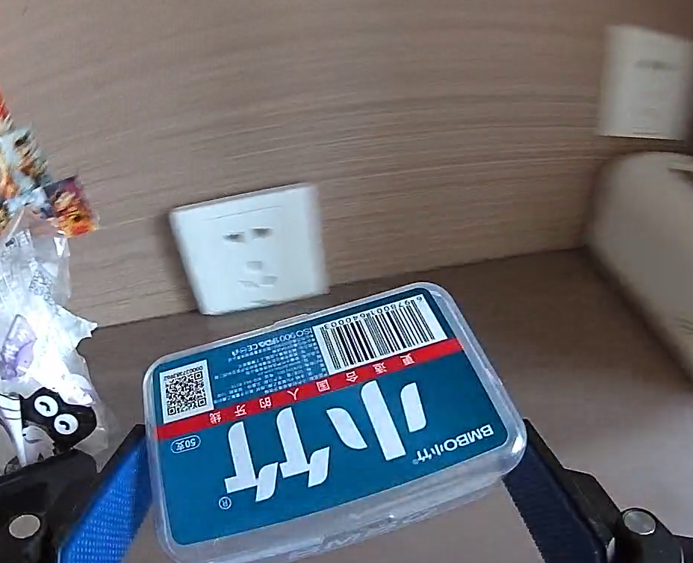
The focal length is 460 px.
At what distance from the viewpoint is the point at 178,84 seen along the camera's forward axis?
252mm

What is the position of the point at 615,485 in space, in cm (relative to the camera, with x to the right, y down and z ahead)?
(14.6, 10.7, 19.7)

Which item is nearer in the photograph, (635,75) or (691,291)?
(691,291)

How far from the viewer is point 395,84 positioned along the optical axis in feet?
0.916

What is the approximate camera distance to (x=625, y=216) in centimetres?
28.1

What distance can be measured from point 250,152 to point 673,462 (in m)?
0.327

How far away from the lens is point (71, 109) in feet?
0.797

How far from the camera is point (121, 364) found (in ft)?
0.959

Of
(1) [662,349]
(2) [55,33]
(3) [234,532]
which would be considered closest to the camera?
(3) [234,532]

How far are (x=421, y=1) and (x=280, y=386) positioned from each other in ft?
0.841

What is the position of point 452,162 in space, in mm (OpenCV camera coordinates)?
(77, -87, 321)

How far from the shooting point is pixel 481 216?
35.4cm

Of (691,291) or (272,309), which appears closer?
(691,291)

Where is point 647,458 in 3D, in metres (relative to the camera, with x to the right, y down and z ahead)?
(0.173, 0.097, 0.205)

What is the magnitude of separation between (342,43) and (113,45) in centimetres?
14.1

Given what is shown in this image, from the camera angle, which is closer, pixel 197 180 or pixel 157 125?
pixel 157 125

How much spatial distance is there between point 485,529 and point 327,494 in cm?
15.3

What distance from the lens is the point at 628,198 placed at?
278mm

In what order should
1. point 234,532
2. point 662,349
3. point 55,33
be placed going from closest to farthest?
point 234,532, point 55,33, point 662,349

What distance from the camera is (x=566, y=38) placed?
0.887 feet

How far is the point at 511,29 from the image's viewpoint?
0.264 meters

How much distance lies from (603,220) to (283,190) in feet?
0.776

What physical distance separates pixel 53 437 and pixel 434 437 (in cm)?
12.1
